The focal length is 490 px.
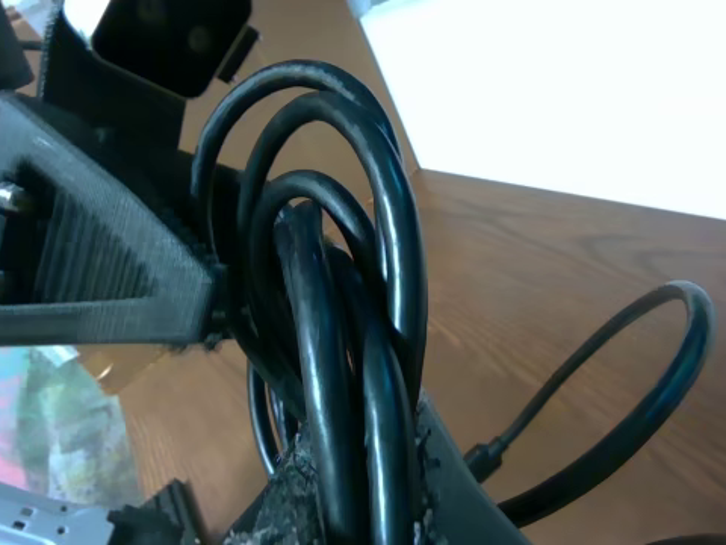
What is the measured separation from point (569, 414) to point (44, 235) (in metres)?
0.516

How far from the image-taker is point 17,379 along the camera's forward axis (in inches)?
36.24

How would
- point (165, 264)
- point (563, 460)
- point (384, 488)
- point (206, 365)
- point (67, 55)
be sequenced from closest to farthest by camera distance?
point (384, 488) < point (165, 264) < point (67, 55) < point (563, 460) < point (206, 365)

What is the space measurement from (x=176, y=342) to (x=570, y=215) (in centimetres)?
77.6

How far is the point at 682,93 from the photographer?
57.7 cm

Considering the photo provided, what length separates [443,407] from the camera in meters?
0.587

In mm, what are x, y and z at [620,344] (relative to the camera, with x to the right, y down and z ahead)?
(292, 81, 553)

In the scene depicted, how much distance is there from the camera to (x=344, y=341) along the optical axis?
73 millimetres

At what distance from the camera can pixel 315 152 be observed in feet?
3.323

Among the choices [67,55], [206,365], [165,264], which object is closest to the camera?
[165,264]

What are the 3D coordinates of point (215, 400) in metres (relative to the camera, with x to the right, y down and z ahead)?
(-0.237, 0.206, 0.789)

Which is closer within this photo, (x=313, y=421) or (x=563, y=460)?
(x=313, y=421)

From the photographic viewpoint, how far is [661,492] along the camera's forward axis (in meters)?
0.419

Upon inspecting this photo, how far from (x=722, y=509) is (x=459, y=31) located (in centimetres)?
72.0

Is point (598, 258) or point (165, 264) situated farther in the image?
point (598, 258)

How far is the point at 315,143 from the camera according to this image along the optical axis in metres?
1.008

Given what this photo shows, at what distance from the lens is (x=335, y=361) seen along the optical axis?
7.1cm

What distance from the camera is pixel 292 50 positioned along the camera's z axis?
0.920 meters

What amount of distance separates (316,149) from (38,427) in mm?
762

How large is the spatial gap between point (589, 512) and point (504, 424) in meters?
0.123

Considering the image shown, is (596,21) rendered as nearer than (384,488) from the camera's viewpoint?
No

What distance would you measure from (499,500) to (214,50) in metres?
0.465

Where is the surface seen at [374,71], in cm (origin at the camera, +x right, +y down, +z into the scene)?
(2.4, -41.4, 101.1)
